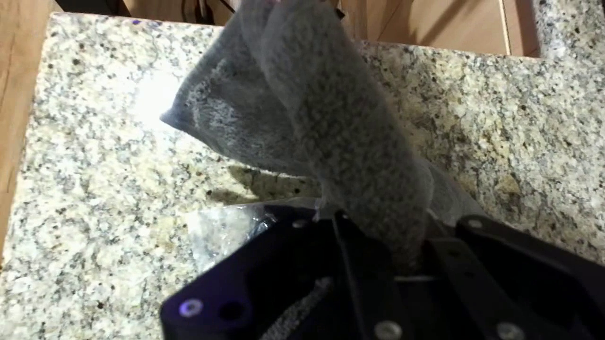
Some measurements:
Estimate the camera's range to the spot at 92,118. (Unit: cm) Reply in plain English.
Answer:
It's roughly 31.7 cm from the lens.
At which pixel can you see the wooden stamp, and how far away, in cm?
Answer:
The camera can't see the wooden stamp from here.
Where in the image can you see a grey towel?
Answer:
359,142
